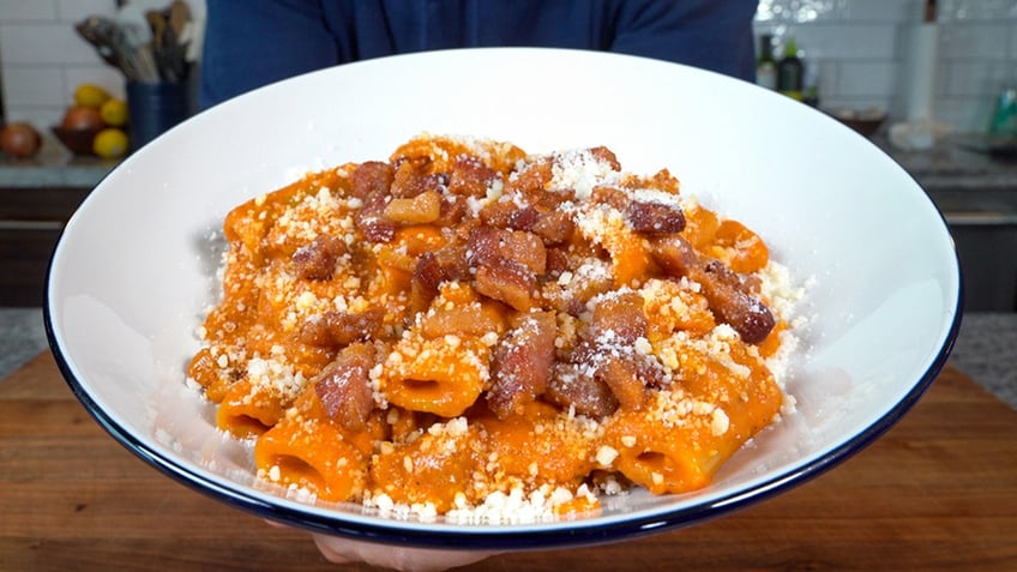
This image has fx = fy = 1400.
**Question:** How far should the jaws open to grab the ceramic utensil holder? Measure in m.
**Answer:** 0.12

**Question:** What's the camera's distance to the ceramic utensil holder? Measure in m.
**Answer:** 2.98

